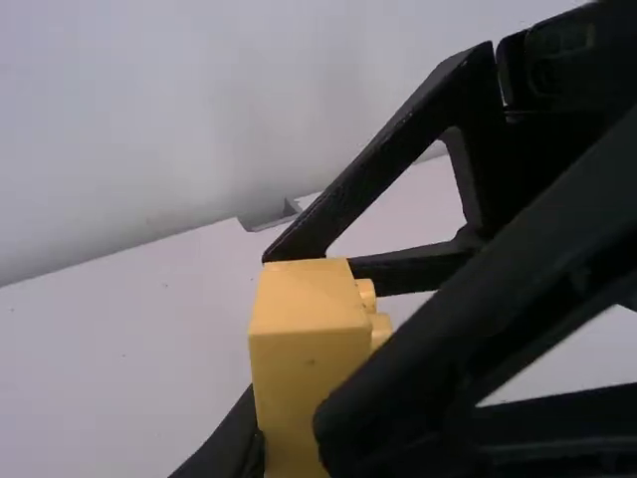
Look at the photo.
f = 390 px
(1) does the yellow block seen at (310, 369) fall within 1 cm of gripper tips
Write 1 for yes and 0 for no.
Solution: 0
